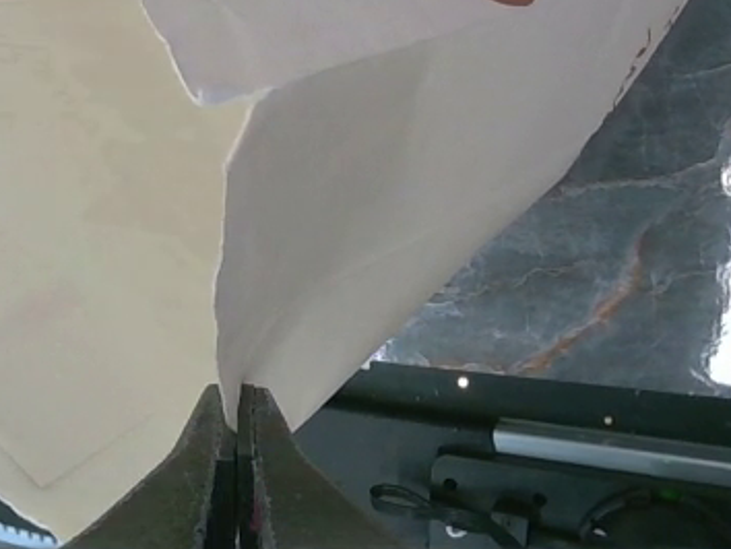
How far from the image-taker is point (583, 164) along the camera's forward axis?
35.4 cm

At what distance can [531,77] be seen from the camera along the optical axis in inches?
7.01

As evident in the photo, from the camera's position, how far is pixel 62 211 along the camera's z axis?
0.21m

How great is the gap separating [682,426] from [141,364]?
260mm

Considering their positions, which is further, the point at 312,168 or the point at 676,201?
the point at 676,201

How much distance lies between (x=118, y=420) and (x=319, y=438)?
249 millimetres

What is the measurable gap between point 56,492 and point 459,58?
0.392ft

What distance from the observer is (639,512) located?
333 millimetres

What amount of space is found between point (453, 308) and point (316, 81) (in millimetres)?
279

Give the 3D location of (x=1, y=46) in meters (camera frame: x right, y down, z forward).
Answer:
(-0.103, -0.065, 0.218)

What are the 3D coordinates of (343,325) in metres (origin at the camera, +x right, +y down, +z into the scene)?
(-0.005, 0.010, 0.164)

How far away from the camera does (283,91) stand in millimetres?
107

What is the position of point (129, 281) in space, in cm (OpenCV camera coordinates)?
(-6.0, 0.2, 20.0)

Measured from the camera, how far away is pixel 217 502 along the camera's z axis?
90 millimetres

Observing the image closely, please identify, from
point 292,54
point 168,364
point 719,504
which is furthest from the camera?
point 719,504

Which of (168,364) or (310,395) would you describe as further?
(168,364)

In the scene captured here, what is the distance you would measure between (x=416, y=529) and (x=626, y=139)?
0.20 m

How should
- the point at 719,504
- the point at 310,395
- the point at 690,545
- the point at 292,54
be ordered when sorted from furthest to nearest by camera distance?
the point at 719,504 > the point at 690,545 > the point at 310,395 > the point at 292,54

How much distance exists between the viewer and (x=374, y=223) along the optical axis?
0.491ft

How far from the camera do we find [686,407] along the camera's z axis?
36.0 cm

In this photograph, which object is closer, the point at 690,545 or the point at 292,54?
the point at 292,54

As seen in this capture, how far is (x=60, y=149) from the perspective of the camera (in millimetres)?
214

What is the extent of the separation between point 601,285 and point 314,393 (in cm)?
22.1
